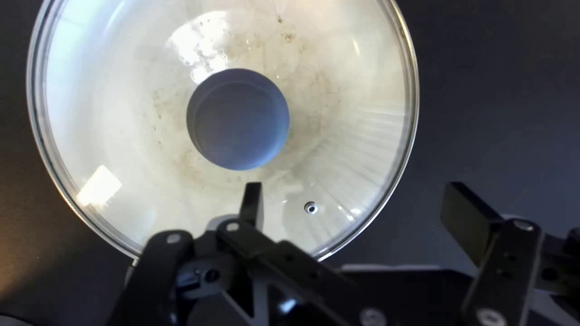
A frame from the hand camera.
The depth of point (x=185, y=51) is 278 millimeters.
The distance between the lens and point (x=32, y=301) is 338 millimeters.
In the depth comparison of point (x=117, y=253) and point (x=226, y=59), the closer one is point (x=226, y=59).
